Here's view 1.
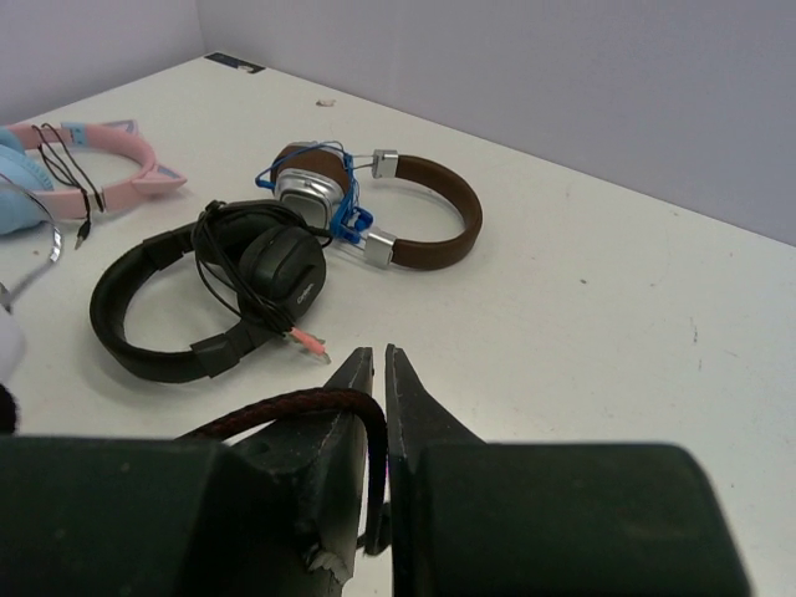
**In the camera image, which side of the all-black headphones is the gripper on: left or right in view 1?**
Right.

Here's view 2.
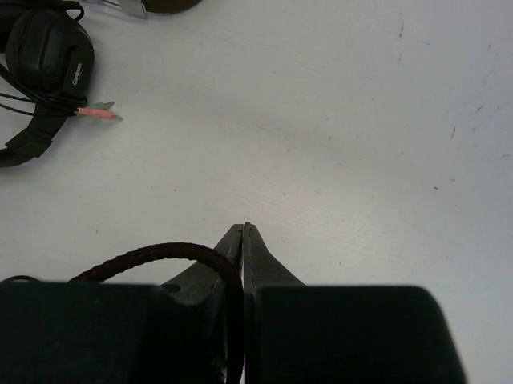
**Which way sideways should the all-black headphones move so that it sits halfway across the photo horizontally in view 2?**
Right.

